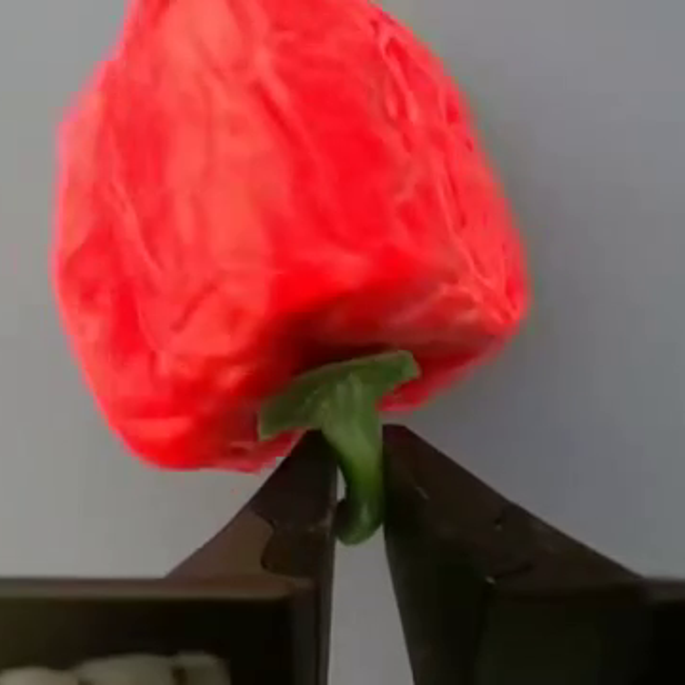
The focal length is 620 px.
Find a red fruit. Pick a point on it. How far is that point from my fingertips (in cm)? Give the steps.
Where the fingertips would meet: pixel (353, 451), depth ≈ 10.9 cm
Red fruit: pixel (284, 234), depth ≈ 7.9 cm
Forward = object depth − fingertip depth = 7.9 − 10.9 = -3.0 cm
Right of the fingertips ≈ -1.2 cm
Down from the fingertips ≈ -3.3 cm
Total distance = √(forward² + right² + down²) = √((-3.0)² + (-1.2)² + (-3.3)²) = 4.6 cm
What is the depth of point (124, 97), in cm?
9.6
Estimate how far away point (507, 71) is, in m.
0.129
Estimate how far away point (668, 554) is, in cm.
12.6
